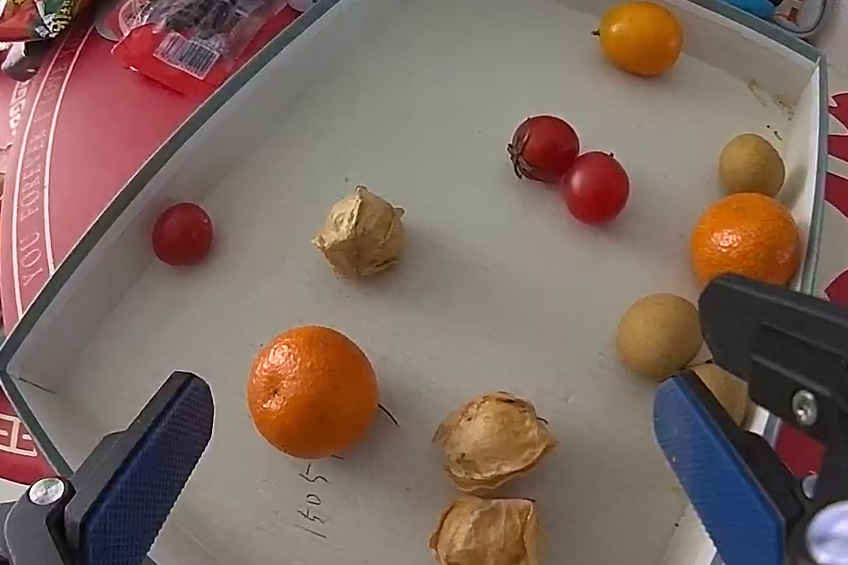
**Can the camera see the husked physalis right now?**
Yes

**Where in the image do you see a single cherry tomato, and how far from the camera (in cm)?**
[182, 232], 16.9 cm

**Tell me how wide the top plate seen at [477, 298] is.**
Top plate not visible

